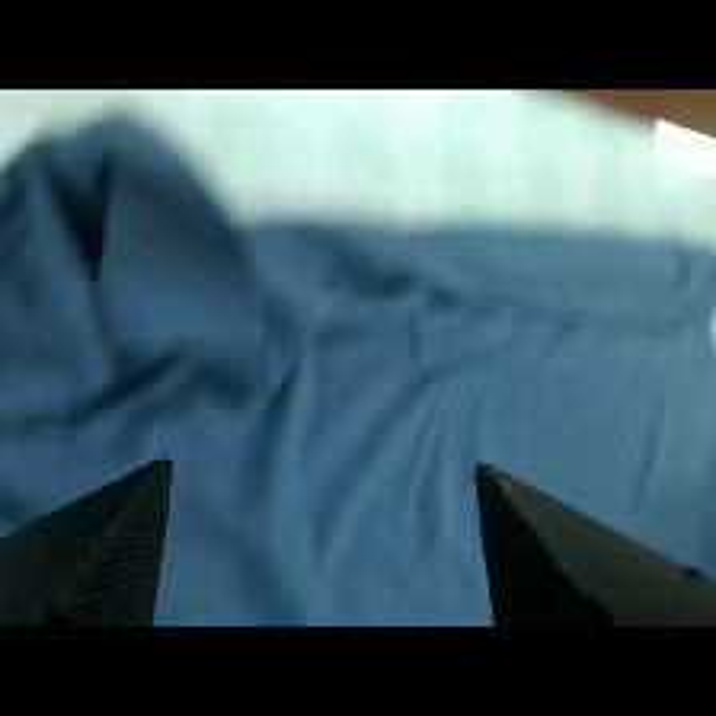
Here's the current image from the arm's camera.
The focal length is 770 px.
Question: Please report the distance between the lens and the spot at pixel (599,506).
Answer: 516 mm

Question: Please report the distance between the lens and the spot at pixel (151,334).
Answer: 334 mm

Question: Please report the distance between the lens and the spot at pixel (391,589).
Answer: 405 mm

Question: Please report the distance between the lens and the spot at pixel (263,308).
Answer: 370 mm

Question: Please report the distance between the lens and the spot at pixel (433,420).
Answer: 428 mm

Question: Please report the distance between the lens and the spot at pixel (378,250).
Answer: 414 mm

